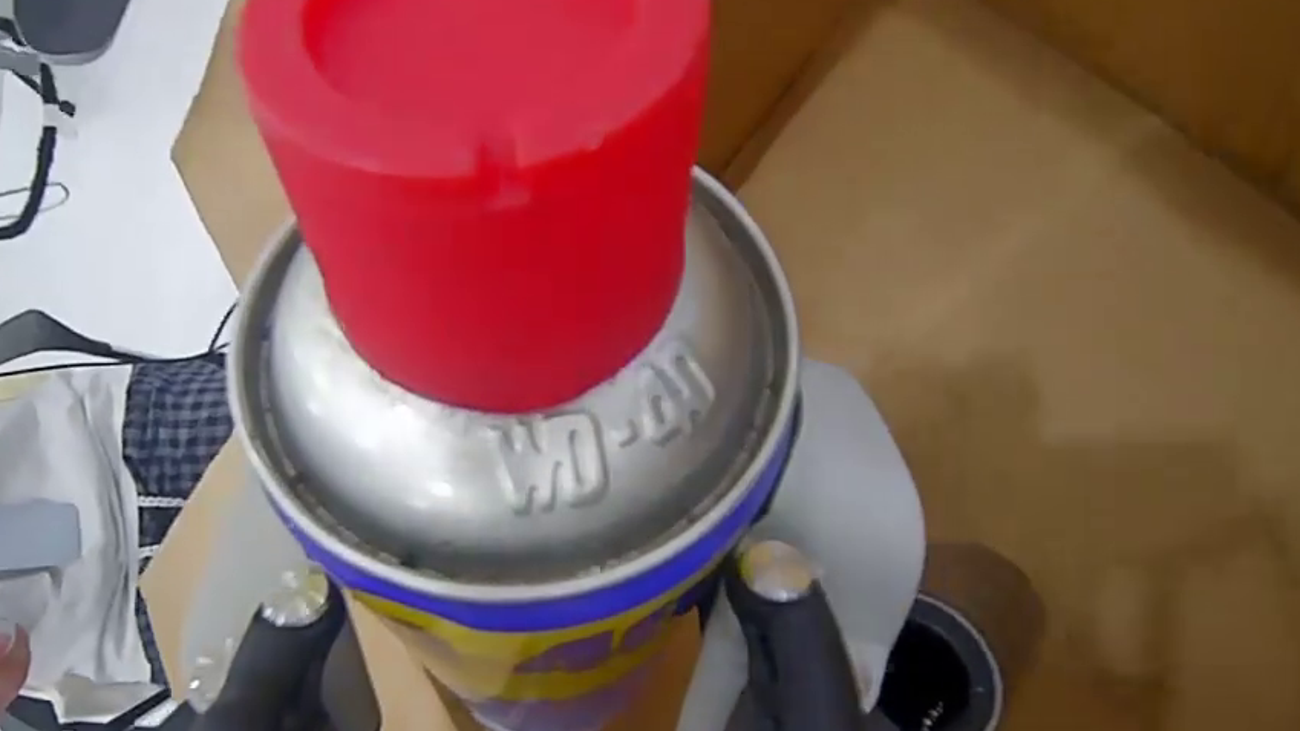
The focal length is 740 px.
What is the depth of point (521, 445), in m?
0.07
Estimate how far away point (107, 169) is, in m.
2.16
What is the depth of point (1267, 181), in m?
0.18
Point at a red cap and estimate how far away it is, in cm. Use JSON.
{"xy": [476, 91], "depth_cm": 5.2}
